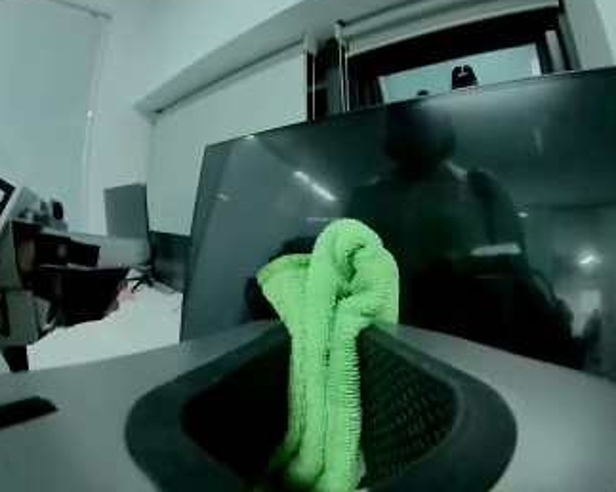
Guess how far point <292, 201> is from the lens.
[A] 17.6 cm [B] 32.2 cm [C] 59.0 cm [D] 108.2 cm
B
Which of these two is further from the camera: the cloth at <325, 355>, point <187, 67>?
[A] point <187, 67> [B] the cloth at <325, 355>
A
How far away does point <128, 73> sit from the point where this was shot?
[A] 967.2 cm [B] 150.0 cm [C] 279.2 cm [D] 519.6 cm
B
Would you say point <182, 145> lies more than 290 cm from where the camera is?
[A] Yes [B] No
B
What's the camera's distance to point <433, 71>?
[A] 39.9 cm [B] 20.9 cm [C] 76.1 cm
C
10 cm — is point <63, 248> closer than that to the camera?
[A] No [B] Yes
A
